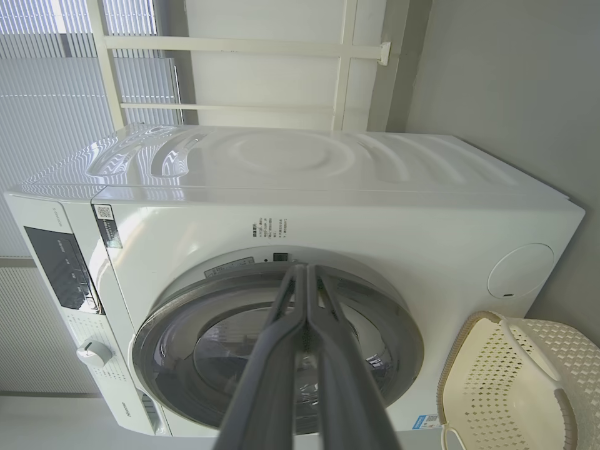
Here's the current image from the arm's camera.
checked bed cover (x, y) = not in this picture
pixel of the control panel = 63,268
